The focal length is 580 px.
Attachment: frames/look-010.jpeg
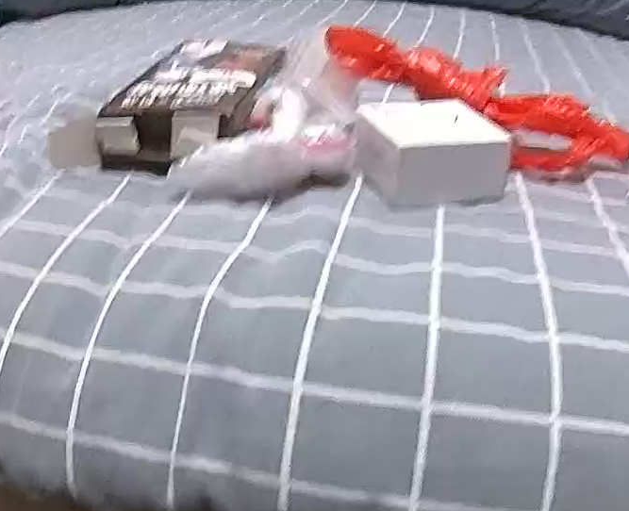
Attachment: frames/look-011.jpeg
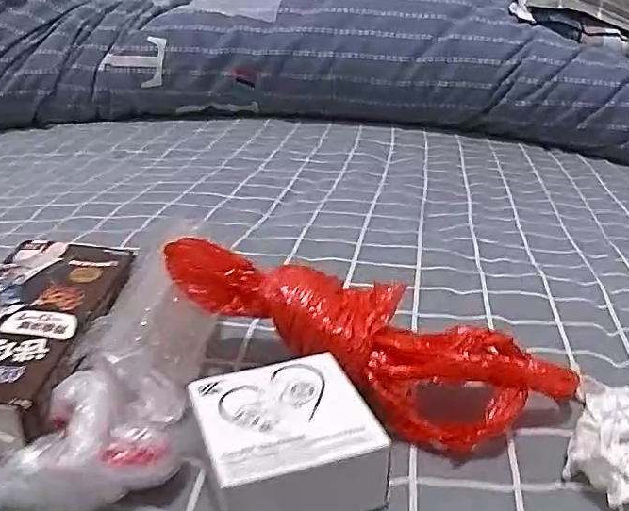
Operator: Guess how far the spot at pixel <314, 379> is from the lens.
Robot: 26 cm
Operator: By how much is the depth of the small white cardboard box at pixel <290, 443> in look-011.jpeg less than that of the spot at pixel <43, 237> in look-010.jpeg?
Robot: 8 cm
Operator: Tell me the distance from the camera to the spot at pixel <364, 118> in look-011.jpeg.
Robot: 92 cm
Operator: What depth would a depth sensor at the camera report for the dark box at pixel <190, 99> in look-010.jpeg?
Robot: 35 cm
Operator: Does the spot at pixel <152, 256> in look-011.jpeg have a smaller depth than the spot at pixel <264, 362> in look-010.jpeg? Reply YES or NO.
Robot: NO
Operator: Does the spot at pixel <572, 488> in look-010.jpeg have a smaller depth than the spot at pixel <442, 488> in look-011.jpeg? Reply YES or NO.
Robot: YES
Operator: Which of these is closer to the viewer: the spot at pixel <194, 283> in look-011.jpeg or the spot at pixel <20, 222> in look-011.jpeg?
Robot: The spot at pixel <194, 283> in look-011.jpeg
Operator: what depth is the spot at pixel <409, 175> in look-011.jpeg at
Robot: 70 cm
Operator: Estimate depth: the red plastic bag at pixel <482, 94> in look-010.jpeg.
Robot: 37 cm
